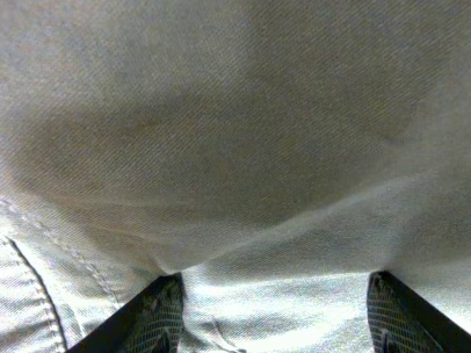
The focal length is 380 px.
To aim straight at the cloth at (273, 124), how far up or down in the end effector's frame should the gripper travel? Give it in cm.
up: 4.3 cm

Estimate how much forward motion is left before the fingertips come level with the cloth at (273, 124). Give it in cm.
0.7 cm

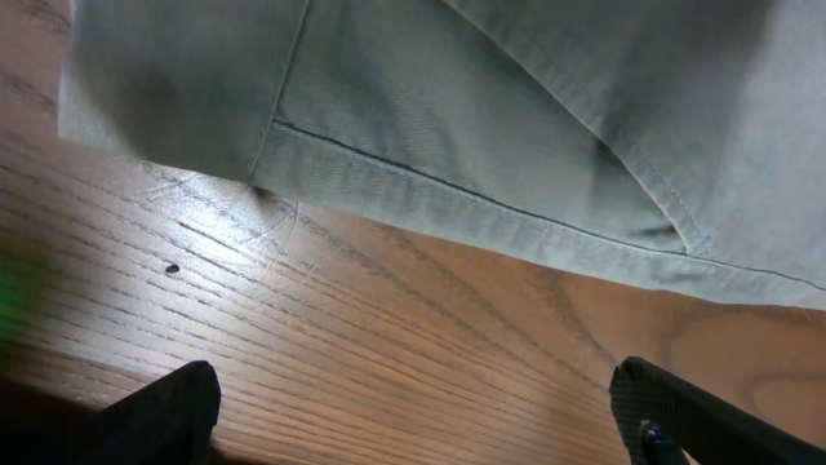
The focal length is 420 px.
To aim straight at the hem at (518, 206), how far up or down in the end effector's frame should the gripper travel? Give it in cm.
up: 2.1 cm

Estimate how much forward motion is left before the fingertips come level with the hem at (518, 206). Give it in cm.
5.4 cm

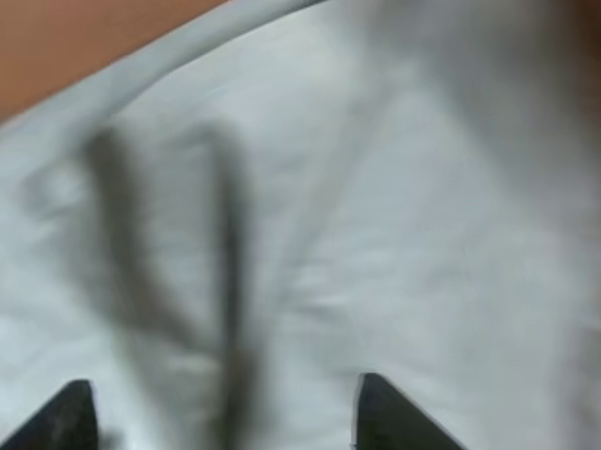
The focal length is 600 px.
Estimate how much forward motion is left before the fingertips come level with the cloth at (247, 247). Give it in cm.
15.9 cm

